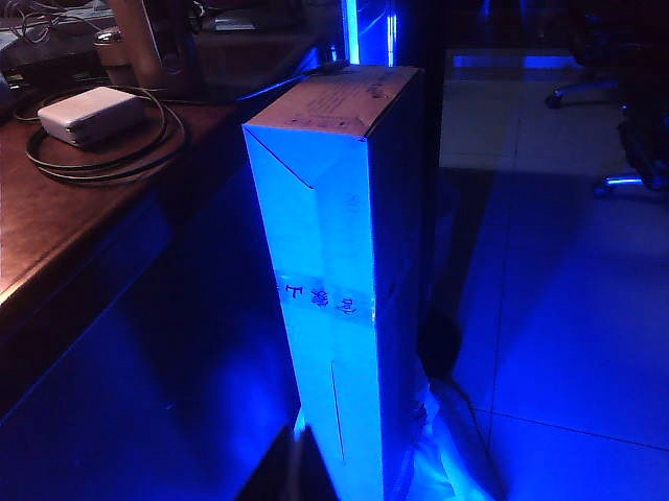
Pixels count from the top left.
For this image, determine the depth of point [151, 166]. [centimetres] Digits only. 42.2
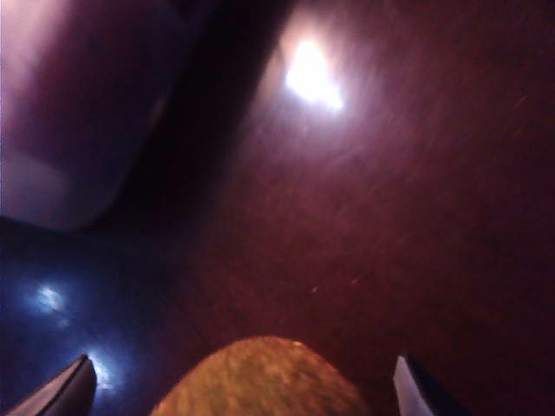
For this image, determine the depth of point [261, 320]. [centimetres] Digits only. 14.4
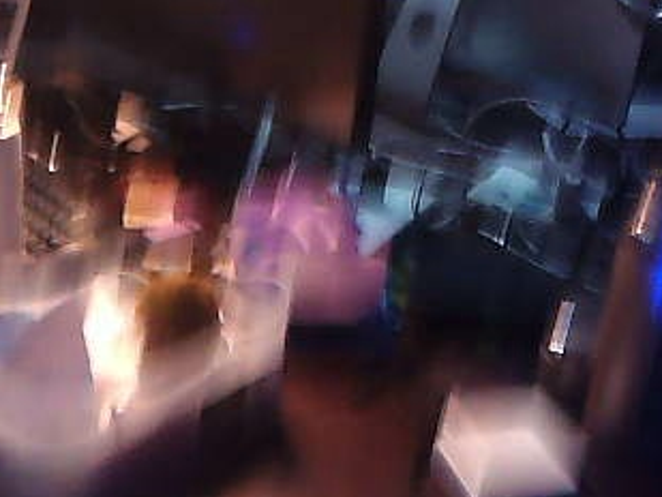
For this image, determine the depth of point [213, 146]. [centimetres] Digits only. 123.6
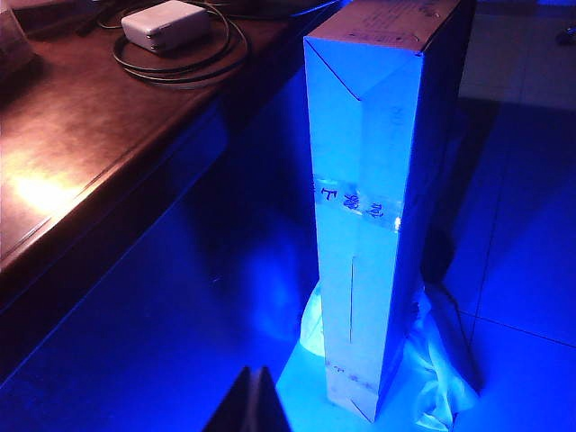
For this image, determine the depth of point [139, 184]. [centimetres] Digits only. 32.3
